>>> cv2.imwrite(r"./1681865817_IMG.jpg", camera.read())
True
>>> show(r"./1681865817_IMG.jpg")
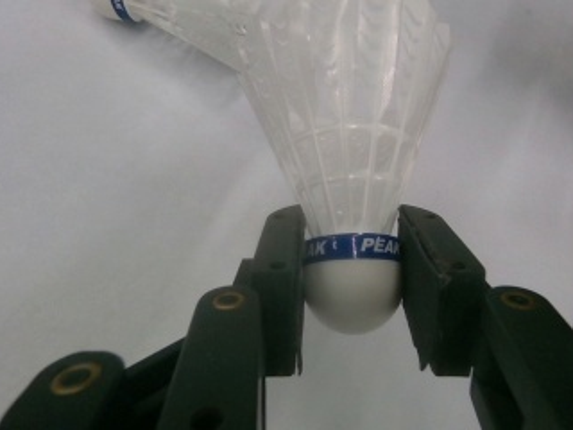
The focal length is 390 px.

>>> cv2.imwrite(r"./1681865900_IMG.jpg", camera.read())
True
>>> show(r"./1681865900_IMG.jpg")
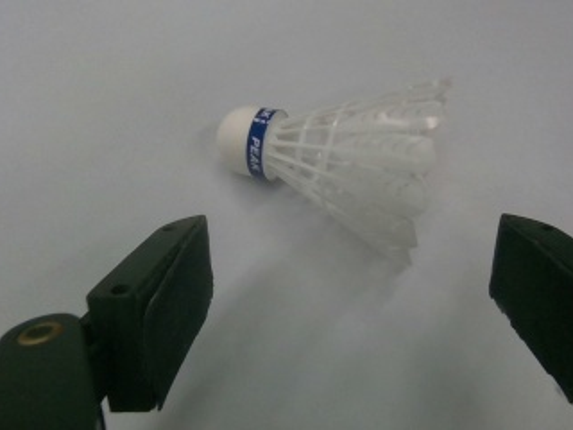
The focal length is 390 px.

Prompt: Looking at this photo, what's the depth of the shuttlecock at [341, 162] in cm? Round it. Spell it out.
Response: twelve centimetres

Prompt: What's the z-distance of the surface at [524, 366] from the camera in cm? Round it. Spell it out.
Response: thirteen centimetres

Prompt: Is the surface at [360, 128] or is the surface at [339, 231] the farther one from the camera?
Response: the surface at [339, 231]

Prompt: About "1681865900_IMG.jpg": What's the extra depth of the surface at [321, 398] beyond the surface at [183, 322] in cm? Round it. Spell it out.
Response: four centimetres

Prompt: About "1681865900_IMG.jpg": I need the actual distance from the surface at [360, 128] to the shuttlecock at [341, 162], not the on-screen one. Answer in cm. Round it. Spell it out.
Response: one centimetre

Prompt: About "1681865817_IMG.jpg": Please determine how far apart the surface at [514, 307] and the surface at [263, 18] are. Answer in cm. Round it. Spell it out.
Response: seven centimetres

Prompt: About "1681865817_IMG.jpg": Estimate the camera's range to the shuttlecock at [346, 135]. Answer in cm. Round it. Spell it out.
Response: eight centimetres

